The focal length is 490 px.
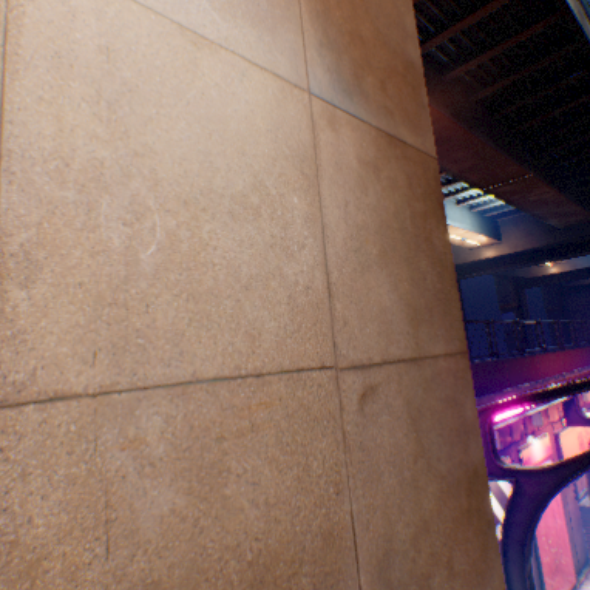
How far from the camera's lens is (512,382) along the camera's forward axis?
1520 cm

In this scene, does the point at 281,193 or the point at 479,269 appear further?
the point at 479,269

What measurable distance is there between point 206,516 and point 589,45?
1578 centimetres

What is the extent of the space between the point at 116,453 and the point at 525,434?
1608 centimetres

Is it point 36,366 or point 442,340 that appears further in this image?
point 442,340

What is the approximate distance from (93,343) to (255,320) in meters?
0.69

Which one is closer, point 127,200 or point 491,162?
point 127,200

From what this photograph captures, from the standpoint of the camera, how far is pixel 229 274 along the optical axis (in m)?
2.04

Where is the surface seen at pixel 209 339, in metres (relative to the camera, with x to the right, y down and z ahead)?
(-0.32, 0.16, 1.92)

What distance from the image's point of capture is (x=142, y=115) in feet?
6.05

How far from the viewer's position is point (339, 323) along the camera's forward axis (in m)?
2.51

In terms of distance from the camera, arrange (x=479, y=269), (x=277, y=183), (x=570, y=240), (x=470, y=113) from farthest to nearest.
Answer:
(x=479, y=269) > (x=570, y=240) > (x=470, y=113) > (x=277, y=183)

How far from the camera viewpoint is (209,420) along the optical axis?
73.4 inches

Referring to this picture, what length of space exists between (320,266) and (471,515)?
76.3 inches

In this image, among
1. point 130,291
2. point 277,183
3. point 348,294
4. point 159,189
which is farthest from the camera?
point 348,294

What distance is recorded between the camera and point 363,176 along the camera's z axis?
2914 millimetres

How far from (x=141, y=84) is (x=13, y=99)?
19.3 inches

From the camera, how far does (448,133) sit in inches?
561

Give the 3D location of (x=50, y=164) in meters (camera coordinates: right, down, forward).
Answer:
(-0.77, -0.42, 1.57)

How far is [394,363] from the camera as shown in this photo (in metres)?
2.82

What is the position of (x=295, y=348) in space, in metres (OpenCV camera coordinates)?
(0.01, 0.23, 2.25)

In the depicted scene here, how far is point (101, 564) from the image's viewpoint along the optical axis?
5.01ft

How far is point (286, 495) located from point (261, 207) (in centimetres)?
122
